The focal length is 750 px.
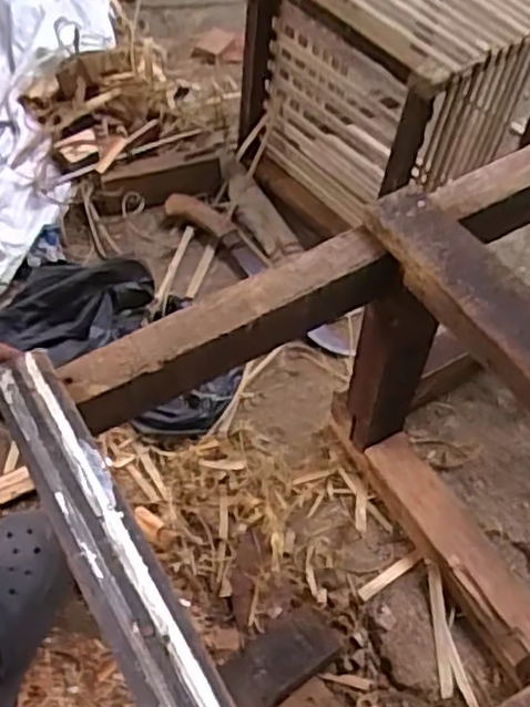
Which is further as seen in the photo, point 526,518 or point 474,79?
point 474,79

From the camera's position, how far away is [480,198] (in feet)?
2.272

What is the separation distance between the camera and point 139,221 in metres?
1.142

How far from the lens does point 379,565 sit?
830 millimetres

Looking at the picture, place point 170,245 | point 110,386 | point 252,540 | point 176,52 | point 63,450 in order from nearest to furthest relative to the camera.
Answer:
point 63,450 < point 110,386 < point 252,540 < point 170,245 < point 176,52

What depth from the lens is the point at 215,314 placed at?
614 mm

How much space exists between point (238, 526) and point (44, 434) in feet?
1.259

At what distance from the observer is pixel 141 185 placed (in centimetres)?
117.6

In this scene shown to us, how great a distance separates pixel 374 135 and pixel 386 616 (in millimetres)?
715

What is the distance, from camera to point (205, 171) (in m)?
1.206

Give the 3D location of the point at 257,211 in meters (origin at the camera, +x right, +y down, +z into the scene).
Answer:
(-0.015, -0.202, 1.142)

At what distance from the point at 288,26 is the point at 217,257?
31.7cm

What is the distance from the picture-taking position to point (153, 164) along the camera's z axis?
1.166m

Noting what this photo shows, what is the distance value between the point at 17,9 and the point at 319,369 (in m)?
0.794

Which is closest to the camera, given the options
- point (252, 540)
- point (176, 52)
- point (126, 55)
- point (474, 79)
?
point (252, 540)

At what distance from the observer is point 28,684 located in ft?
2.403

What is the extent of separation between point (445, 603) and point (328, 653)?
144mm

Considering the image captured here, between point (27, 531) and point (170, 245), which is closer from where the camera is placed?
point (27, 531)

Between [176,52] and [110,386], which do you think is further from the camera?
[176,52]

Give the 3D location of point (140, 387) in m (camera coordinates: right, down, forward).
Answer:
(-0.100, 0.029, 0.587)

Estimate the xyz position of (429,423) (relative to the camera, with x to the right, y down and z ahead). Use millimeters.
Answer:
(205, 94, 962)

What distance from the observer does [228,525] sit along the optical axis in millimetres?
862

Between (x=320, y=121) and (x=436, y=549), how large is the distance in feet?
2.238
